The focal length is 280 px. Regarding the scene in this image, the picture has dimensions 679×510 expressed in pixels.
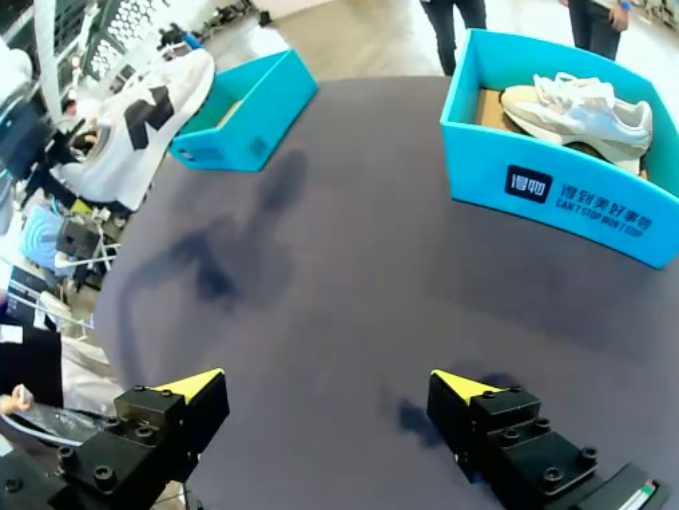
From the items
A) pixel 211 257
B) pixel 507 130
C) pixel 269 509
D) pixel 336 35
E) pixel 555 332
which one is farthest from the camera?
pixel 336 35

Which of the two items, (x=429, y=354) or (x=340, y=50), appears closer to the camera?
(x=429, y=354)

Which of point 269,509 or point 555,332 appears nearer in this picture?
point 555,332

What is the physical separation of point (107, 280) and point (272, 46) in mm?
4202

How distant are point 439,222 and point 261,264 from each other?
296mm

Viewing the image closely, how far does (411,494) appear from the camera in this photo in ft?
0.778

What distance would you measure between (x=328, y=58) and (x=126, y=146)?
9.649 feet

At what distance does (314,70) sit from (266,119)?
2447 millimetres

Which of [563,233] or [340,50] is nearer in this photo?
[563,233]

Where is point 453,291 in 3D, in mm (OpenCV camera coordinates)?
(143, 44, 330)

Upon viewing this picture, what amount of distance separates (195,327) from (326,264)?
0.290m

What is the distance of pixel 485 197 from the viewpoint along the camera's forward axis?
0.338 metres

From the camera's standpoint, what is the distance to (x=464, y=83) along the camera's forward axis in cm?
31.7

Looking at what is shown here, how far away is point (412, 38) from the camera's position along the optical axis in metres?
2.151

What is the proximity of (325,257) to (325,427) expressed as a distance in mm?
244

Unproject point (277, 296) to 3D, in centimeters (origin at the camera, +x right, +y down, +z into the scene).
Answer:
(-9.7, 6.5, 43.0)

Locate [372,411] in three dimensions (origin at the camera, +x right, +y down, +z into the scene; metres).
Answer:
(0.042, 0.190, 0.305)

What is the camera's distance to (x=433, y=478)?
0.782 feet

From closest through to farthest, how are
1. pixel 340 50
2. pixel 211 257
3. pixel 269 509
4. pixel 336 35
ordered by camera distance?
pixel 269 509 → pixel 211 257 → pixel 340 50 → pixel 336 35

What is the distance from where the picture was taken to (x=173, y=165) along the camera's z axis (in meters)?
0.853

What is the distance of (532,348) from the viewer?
0.261m

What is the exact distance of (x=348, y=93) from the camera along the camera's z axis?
59.6 cm

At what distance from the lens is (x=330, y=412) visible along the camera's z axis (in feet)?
1.058
